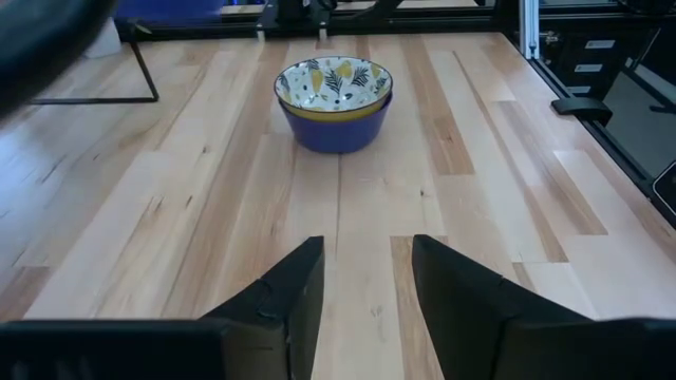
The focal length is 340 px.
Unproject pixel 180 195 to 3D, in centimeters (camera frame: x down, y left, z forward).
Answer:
(0.2, 15.2, 32.2)

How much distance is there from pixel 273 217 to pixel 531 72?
0.422 m

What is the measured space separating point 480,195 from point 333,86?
0.679 ft

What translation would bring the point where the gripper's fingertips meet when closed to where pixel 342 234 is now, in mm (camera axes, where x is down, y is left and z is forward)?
(15, 8, 173)

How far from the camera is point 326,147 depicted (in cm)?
34.7

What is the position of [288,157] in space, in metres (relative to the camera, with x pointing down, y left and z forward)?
(-0.038, 0.054, 0.359)

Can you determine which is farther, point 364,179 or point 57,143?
point 57,143

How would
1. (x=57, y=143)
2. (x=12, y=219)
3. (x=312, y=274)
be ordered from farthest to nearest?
(x=57, y=143) → (x=12, y=219) → (x=312, y=274)

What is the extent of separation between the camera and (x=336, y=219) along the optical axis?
0.970 ft

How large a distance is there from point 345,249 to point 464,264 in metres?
0.192

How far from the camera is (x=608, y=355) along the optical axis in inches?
1.54

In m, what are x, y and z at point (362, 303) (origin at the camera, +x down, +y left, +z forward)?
(0.077, -0.016, 0.239)

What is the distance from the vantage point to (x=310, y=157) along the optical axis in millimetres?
358

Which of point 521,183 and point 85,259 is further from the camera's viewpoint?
point 521,183

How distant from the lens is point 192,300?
24.4cm

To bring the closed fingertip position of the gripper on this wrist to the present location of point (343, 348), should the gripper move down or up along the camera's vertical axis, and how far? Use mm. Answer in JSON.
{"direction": "down", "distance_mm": 80}

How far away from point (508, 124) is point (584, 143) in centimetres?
7.8

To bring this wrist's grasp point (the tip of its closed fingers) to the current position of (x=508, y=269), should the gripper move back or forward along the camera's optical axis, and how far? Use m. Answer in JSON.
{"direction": "forward", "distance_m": 0.145}

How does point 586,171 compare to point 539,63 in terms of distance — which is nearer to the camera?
point 586,171

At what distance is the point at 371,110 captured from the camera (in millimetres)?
324

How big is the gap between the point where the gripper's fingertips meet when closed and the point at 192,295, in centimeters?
18.9

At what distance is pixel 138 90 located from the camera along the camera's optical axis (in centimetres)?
47.7

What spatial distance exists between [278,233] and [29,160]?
1.001 ft

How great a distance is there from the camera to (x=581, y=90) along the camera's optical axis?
64.2 centimetres

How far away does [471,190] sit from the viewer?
31.5 centimetres

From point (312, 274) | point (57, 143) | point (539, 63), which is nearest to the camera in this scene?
point (312, 274)

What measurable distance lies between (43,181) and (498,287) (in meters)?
0.432
